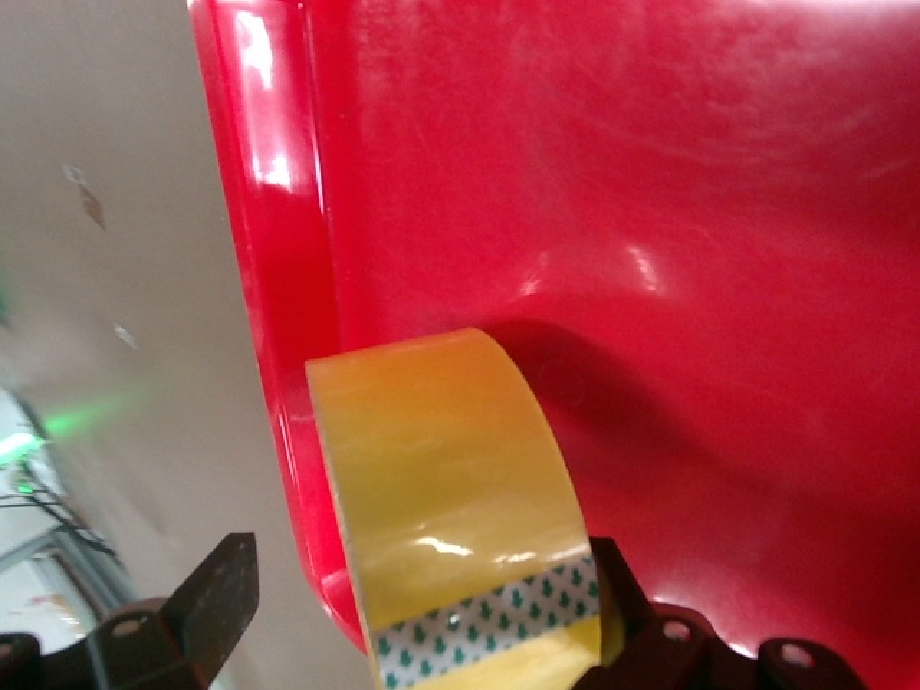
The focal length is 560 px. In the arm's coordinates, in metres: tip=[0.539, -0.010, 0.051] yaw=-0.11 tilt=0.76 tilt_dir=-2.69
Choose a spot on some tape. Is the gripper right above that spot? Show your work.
Tape: pixel (467, 549)
Spot straight below the gripper: (523, 459)
Offset right in the image ≈ 0.029 m, ignoring height (the point only appears left of the landing spot because of the viewpoint)
Offset up in the image ≈ 0.036 m, ignoring height (the point only appears below the landing spot because of the viewpoint)
Image right, in the arm's axes = (cos(yaw), sin(yaw)) = (cos(-0.11), sin(-0.11)) = (0.994, -0.110)
Image up, in the arm's axes = (-sin(yaw), cos(yaw)) = (0.110, 0.994)
Move = offset right · image right + offset up · image up = 0.029 · (0.994, -0.110) + 0.036 · (0.110, 0.994) = (0.033, 0.033) m
New position = tip + move = (0.539, -0.010) + (0.033, 0.033) = (0.572, 0.023) m
Length of the move = √(0.033² + 0.033²) = 0.047 m
Lined up (within 0.02 m)? 0.047 ≥ 0.02, so no
